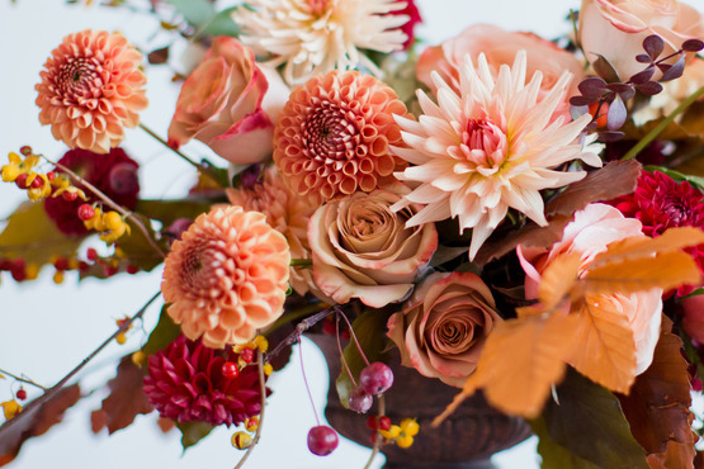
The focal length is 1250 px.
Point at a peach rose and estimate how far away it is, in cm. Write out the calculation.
Position in the image: (591, 246)
Opposite edges: (568, 223), (656, 346)
Apparent size = √((656 − 568)² + (346 − 223)²) = 151 px
Physical size ≈ 6.8 cm
Distance from the camera = focal length × physical size / apparent size = 1250 × 6.8 / 151 = 56.3 cm
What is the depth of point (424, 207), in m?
0.591
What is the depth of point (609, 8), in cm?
61.6
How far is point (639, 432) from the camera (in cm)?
60.5
